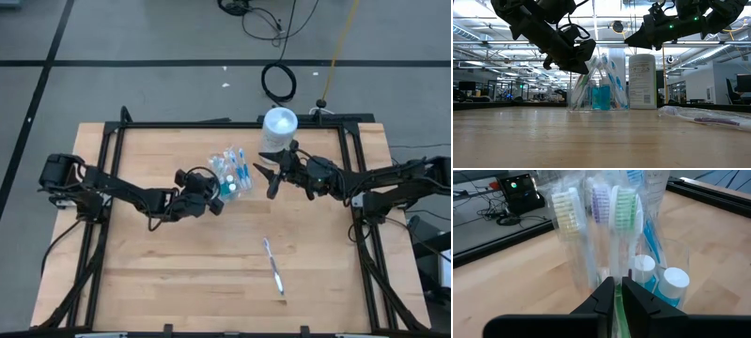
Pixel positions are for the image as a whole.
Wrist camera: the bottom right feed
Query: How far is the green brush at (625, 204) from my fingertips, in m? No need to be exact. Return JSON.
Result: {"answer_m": 0.05}
